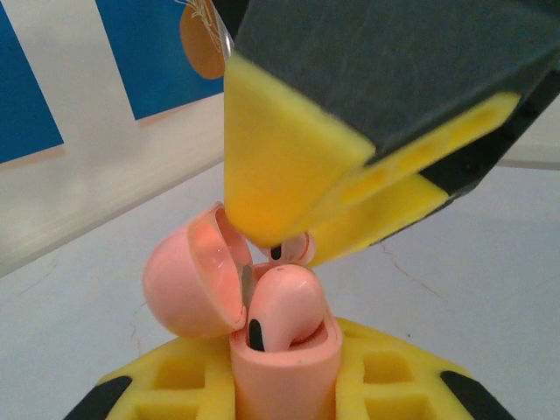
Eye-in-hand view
Operator: Tell me the distance from the camera to the spot at pixel 142,195. (in centimeters)
Robot: 62.3 cm
Operator: Pick the farther one: the spot at pixel 74,402 or the spot at pixel 309,31.
Robot: the spot at pixel 74,402
Operator: does the camera sit more than 70 cm from the spot at pixel 24,362
Robot: no
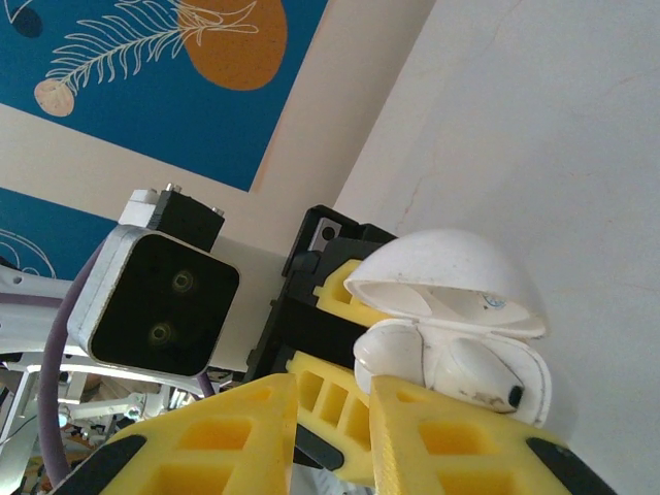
Operator: Tell me the distance from the camera to the spot at pixel 170,178. (in centimeters)
Robot: 65.6 cm
Operator: Pick the farther one: the spot at pixel 344,168 or the spot at pixel 410,217.
Robot: the spot at pixel 344,168
Operator: does the camera sit more than 100 cm from the spot at pixel 60,156
Robot: no
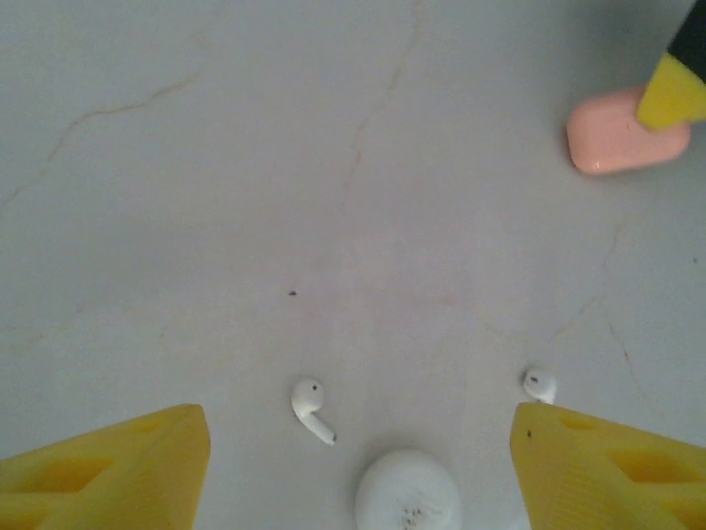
Operator: Tell me the distance from the camera to the spot at pixel 417,485. (in centimeters)
Robot: 19.6 cm
Operator: Pick the farther one: the spot at pixel 8,188 or the spot at pixel 442,56.
Robot: the spot at pixel 442,56
Operator: does the camera sit more than 60 cm from the spot at pixel 438,194
Robot: no
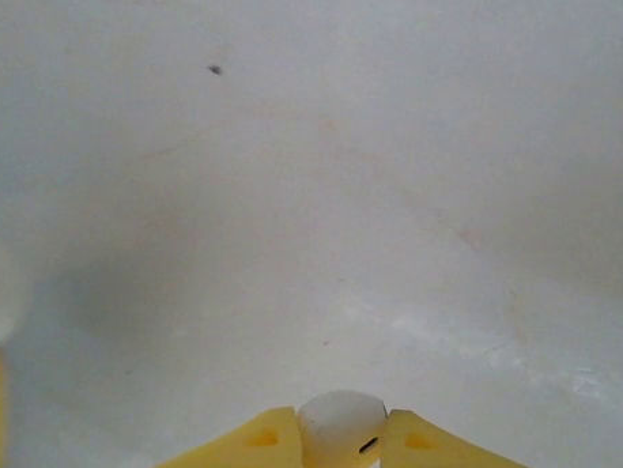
Operator: Tell me the distance from the camera to the spot at pixel 397,287. (in centimeters)
Robot: 13.7 cm
Operator: does the camera sit more than 30 cm from the spot at pixel 619,256
Robot: no
